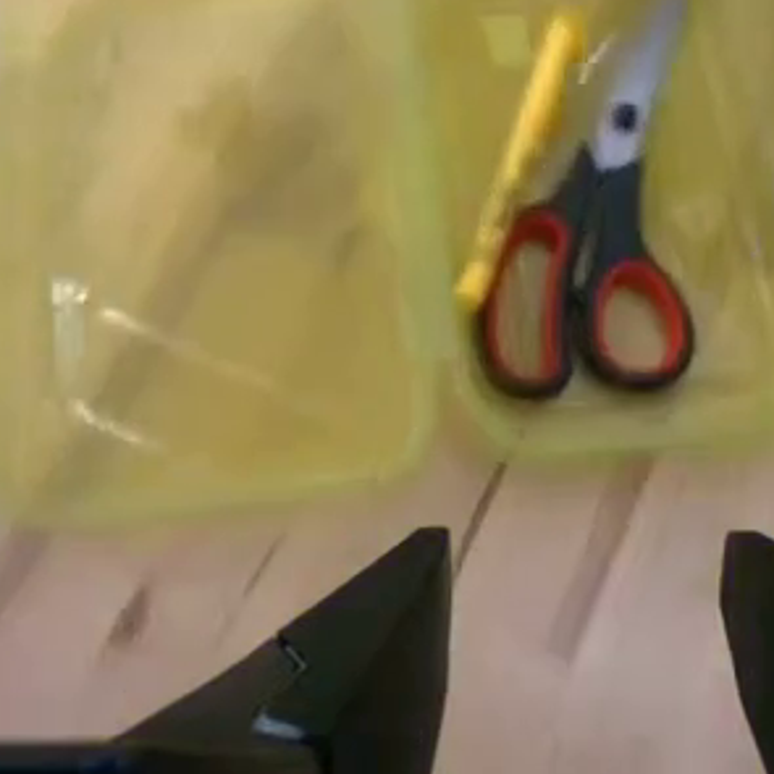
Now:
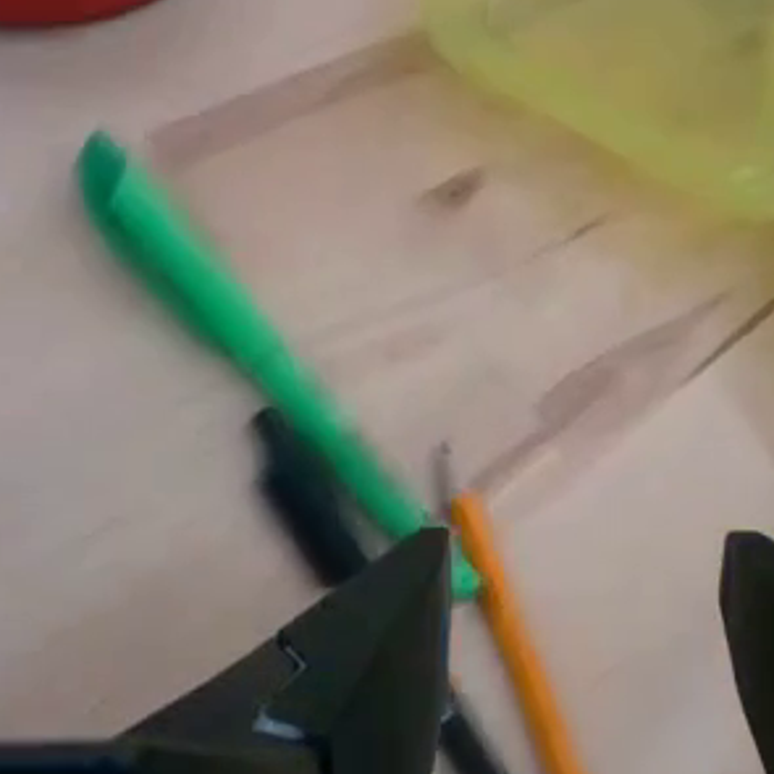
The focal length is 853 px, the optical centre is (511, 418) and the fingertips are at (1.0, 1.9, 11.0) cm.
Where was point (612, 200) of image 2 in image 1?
[277, 525]
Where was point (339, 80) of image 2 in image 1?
out of view
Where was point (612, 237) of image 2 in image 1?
[291, 558]
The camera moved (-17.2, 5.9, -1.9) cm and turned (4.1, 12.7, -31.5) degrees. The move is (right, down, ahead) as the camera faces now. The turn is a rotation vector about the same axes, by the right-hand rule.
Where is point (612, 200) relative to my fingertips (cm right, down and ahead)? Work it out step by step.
Same point in image 1: (277, 525)
Lens distortion: small
With the camera's turn undone = (277, 525) rotated by (-4.1, -12.7, 31.5) degrees = (22, 391)
Shift in x = 22 − 612 = -590 px
Pixels from centre = 22 − 511 = -489 px
Depth = (focal length × move right − pixels from centre × move ahead) ÷ shift = (853 × (-17.2) − (-489) × (-1.9)) ÷ (-590) = (-14671.6 − 929.1) ÷ (-590) = -15600.7 ÷ (-590) = 26.4 cm
Right of the camera = (x − centre x) × depth ÷ focal length = (612 − 511) × 26.4 ÷ 853 = 3.1 cm
Down from the camera = (y − centre y) × depth ÷ focal length = (200 − 418) × 26.4 ÷ 853 = -6.7 cm
From the fingertips = (right, down, depth) − fingertips = (3.1, -6.7, 26.4) − (1.0, 1.9, 11.0) = (2.1, -8.6, 15.4) cm
If I closed now, would that point be between the fingertips? no
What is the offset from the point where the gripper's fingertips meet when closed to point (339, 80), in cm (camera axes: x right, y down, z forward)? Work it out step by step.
Same point in image 1: out of view, so can't triangulate
Depth by eye ≈ 23.2 cm
Right of the camera = (x − centre x) × depth ÷ focal length = (339 − 511) × 23.2 ÷ 853 = -4.7 cm
Down from the camera = (y − centre y) × depth ÷ focal length = (80 − 418) × 23.2 ÷ 853 = -9.2 cm
From the fingertips = (right, down, depth) − fingertips = (-4.7, -9.2, 23.2) − (1.0, 1.9, 11.0) = (-5.7, -11.1, 12.2) cm
If I closed now, would that point be between the fingertips? no
